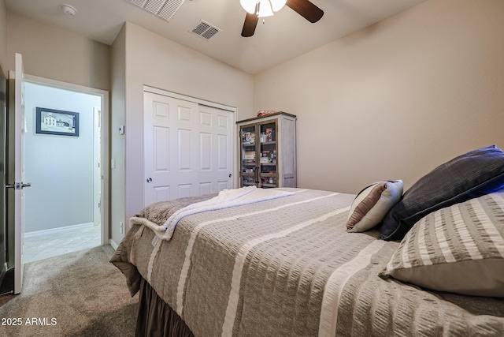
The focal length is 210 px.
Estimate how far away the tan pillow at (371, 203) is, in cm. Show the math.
Edges: (394, 180), (348, 232)
Real size ≈ 30.3 cm
Size in pixels = √((394 − 348)² + (232 − 180)²) = 69 px
Distance from the camera = focal length × real size / size in pixels = 210 × 30.3 / 69 = 92.2 cm
